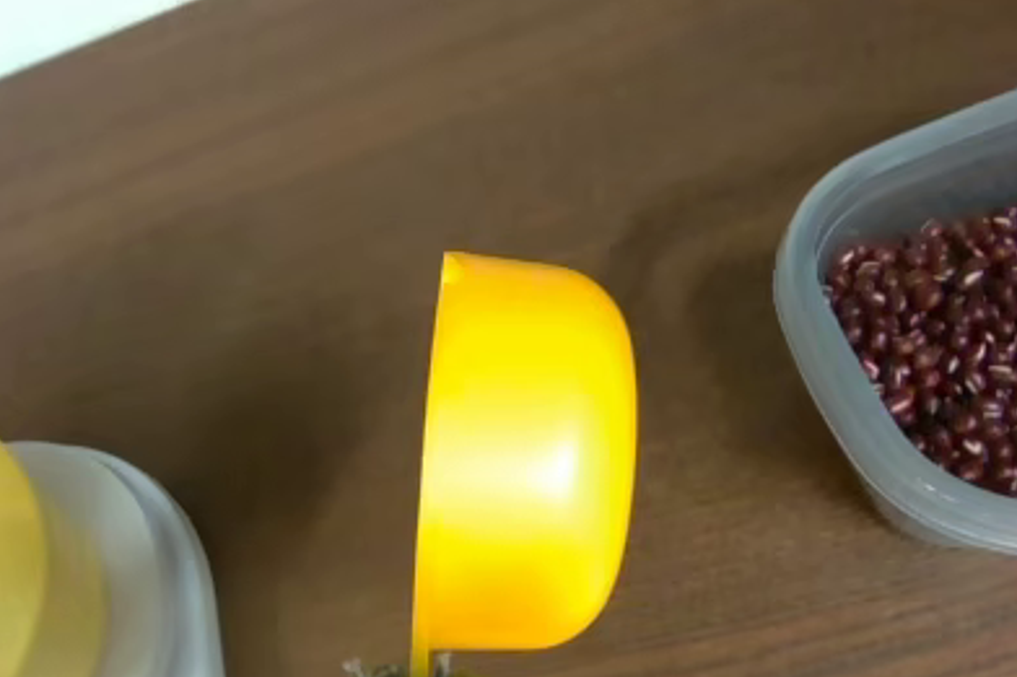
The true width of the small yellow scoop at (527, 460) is 1.0 inches.
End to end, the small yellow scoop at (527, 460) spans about 1.8 inches.
